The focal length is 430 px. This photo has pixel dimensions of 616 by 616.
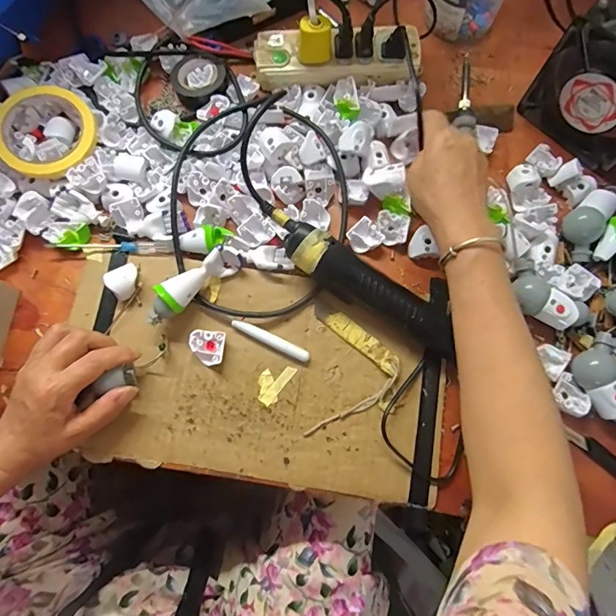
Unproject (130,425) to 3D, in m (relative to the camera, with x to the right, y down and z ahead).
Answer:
(-0.164, 0.109, 0.400)

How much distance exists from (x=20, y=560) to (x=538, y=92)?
0.712 m

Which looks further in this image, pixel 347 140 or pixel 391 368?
pixel 347 140

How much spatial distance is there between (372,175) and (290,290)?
142 millimetres

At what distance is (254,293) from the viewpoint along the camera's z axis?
16.81 inches

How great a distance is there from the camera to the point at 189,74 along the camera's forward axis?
487mm

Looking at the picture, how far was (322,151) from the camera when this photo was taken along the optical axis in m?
0.452

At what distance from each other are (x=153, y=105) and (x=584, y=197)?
0.474 meters

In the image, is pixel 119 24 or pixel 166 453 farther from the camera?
pixel 119 24

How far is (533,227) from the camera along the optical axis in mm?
425

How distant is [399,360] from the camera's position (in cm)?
40.3

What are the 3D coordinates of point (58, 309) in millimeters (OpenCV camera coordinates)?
(-249, 1, 432)

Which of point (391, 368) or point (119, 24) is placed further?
point (119, 24)

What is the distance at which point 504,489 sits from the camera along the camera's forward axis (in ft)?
0.908

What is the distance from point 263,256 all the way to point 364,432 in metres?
0.193

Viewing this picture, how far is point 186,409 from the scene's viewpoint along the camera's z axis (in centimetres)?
40.2

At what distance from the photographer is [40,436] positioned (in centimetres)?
35.1

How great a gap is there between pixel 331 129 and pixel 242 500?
511 millimetres

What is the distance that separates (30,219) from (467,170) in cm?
42.2

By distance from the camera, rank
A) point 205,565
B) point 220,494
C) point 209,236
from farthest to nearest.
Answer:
point 220,494 → point 205,565 → point 209,236

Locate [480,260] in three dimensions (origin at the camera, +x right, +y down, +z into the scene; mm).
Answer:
(131, -36, 329)

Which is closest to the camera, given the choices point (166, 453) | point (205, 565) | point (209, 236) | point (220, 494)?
point (166, 453)

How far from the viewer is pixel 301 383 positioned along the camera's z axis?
0.406 meters
